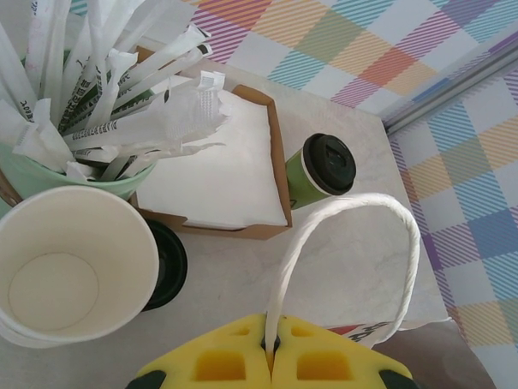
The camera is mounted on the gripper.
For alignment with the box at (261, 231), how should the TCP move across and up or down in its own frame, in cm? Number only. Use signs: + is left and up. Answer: (+1.0, -14.9)
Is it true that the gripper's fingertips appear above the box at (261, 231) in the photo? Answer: no
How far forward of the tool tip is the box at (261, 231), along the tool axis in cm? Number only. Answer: 31.1
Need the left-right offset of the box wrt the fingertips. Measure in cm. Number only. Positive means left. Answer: +1.0
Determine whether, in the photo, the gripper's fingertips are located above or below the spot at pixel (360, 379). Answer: above
